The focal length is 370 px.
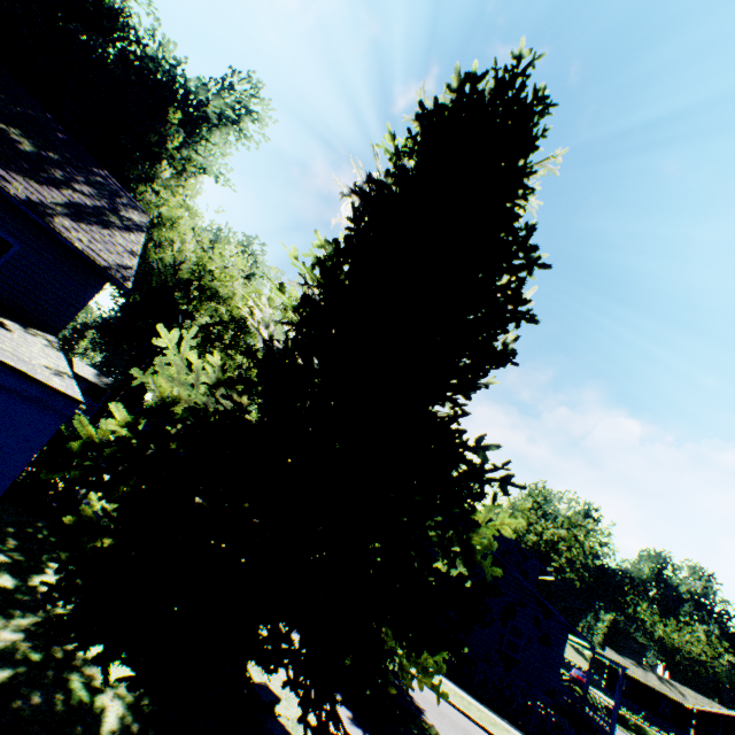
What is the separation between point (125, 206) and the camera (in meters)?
15.4

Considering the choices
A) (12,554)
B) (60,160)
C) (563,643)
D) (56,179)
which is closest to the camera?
(12,554)

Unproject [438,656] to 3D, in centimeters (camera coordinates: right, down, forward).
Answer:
(114, 465, 592)

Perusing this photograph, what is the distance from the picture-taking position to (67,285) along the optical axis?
1105 centimetres

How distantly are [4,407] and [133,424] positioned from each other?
15.6 ft

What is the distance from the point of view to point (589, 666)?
27859 millimetres

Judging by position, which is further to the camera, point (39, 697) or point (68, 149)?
point (68, 149)

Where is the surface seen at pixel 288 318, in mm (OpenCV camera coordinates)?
(-4913, -3048, 22953)

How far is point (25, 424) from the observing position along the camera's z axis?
6.98 m

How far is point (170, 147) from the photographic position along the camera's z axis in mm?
17047

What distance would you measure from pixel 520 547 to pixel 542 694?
12.4m

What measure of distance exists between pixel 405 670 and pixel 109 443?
561 centimetres

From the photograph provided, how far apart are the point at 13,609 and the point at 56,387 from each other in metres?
3.92

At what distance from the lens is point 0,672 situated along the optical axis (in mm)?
5109

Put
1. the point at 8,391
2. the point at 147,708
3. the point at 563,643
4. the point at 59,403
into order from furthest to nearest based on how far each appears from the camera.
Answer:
the point at 563,643 → the point at 59,403 → the point at 8,391 → the point at 147,708

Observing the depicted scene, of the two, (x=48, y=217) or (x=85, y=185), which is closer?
(x=48, y=217)

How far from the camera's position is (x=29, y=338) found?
893 centimetres

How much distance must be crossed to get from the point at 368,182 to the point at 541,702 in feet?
93.5

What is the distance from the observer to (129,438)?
4125mm

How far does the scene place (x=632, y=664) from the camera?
198 feet

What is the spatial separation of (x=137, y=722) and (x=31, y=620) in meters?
2.73

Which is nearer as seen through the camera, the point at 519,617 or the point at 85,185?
the point at 85,185

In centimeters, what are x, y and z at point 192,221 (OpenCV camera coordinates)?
(-908, -759, 1905)
